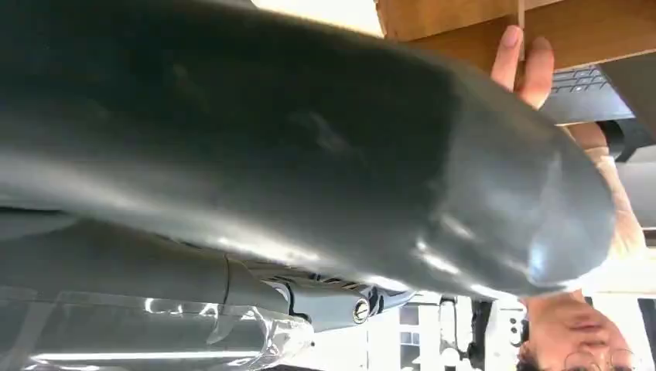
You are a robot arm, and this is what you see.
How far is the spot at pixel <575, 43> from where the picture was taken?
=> 0.256 meters.
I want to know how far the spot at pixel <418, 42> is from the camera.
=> 0.315 meters.
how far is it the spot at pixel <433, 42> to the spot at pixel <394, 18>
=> 0.043 meters.
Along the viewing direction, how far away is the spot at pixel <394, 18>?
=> 0.300 meters.
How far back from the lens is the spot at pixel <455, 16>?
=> 0.293 meters.
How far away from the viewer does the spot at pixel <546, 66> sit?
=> 0.257 meters.
